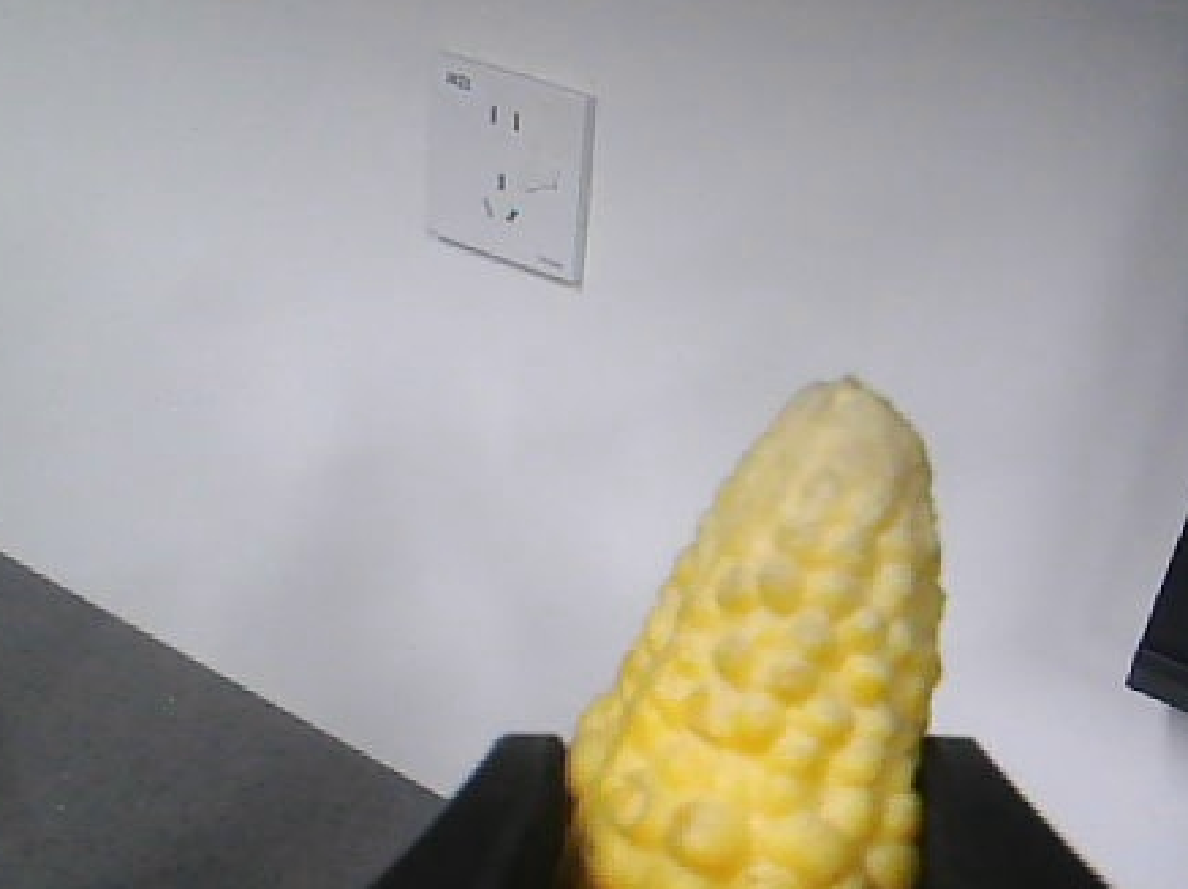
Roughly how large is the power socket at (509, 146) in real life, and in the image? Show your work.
Actual span ≈ 8.9 cm
Edges: (501, 260), (515, 73)
Apparent span = √((515 − 501)² + (260 − 73)²) = 188 px
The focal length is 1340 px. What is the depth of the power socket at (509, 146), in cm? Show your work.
Depth = focal length × actual span / apparent span = 1340 × 8.9 / 188 = 63.4 cm
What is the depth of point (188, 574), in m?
0.885
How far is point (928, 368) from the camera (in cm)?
56.7
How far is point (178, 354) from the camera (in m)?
0.807
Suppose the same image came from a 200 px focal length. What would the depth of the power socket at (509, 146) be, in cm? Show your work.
Depth = focal length × actual span / apparent span = 200 × 8.9 / 188 = 9.5 cm
